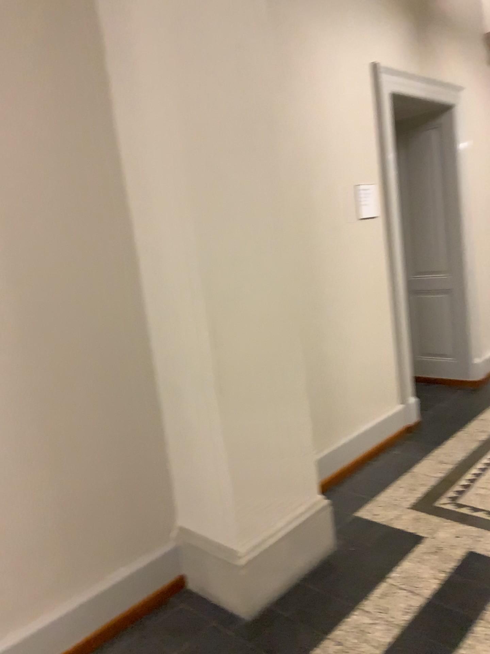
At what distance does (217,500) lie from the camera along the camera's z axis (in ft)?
7.32

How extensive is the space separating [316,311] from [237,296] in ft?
2.76

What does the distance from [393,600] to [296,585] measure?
0.40 meters

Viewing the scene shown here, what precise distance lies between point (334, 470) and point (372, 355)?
78 centimetres

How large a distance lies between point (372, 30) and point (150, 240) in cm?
226

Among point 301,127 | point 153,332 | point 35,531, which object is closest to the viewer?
point 35,531

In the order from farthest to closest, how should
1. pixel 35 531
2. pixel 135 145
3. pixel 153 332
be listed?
pixel 153 332, pixel 135 145, pixel 35 531

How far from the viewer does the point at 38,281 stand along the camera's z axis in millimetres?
1917

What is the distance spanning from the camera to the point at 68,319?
200cm

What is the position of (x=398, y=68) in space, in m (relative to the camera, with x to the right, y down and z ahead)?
(1.03, -1.68, 3.63)

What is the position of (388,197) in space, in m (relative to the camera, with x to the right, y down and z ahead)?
(0.94, -0.80, 3.54)

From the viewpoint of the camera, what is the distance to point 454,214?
4496mm

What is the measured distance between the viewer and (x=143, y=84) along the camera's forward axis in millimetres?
2055

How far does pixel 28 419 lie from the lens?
190cm

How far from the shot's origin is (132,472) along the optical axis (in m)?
2.21

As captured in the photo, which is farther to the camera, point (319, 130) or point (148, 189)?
point (319, 130)

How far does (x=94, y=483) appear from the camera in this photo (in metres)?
2.08

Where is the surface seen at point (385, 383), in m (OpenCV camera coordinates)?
(0.94, 0.42, 3.60)

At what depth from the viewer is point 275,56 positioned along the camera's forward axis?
222 cm

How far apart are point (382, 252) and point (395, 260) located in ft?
0.46

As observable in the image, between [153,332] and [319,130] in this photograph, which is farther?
[319,130]

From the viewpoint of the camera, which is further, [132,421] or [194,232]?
[132,421]

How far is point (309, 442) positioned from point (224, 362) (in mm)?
653
